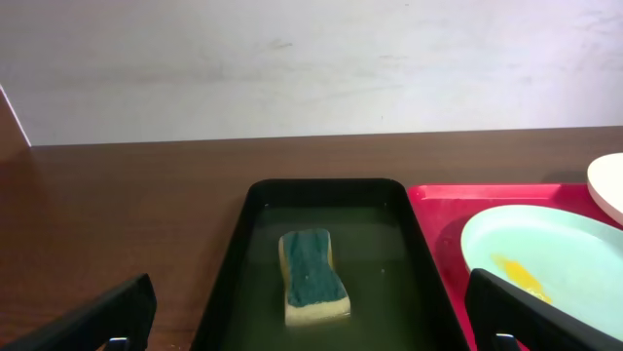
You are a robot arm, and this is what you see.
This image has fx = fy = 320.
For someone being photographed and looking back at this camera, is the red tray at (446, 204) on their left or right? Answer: left
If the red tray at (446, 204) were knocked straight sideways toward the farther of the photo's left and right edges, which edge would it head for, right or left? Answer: left
